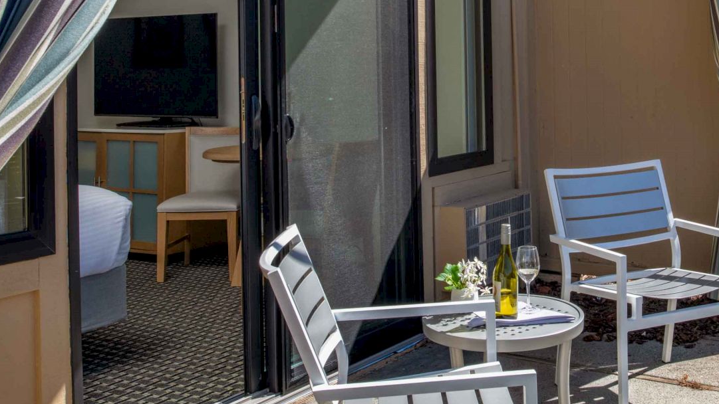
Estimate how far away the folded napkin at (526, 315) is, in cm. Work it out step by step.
Edges: (466, 322), (575, 317)
Real size ≈ 38.4 cm
Size in pixels = √((575 − 466)² + (322 − 317)²) = 109 px
Focal length ≈ 1040 px
Depth = focal length × real size ÷ size in pixels = 1040 × 38.4 ÷ 109 = 366.4 cm
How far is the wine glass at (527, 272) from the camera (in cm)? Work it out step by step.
Edges: (521, 245), (530, 293)
Real size ≈ 17.0 cm
Size in pixels = √((530 − 521)² + (293 − 245)²) = 49 px
Depth = focal length × real size ÷ size in pixels = 1040 × 17.0 ÷ 49 = 360.8 cm
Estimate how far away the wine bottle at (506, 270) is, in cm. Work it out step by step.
Edges: (505, 223), (505, 318)
Real size ≈ 33.3 cm
Size in pixels = 318 − 223 = 95 px
Depth = focal length × real size ÷ size in pixels = 1040 × 33.3 ÷ 95 = 364.5 cm
